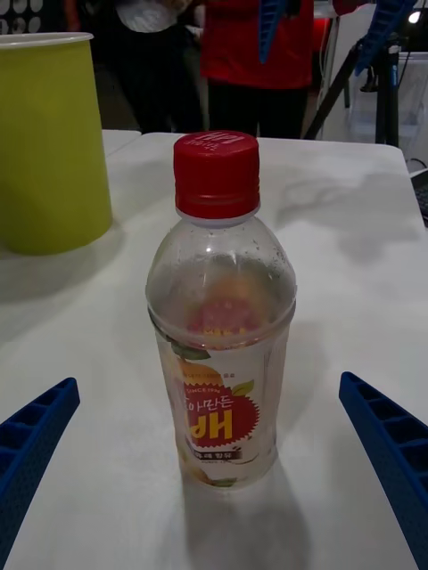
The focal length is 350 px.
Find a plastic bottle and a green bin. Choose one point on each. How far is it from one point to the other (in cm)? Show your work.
Plastic bottle: pixel (221, 313), depth: about 13.4 cm
Green bin: pixel (45, 142), depth: about 37.4 cm
Difference in the image plane: about 24.7 cm
Depth difference = 37.4 - 13.4 = 24.0 cm
Total distance = sqrt(difference in the image plane^2 + depth difference^2) = sqrt(24.7^2 + 24.0^2) = 34.4 cm
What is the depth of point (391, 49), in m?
1.079
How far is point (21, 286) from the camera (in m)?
0.402
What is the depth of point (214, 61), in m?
1.203
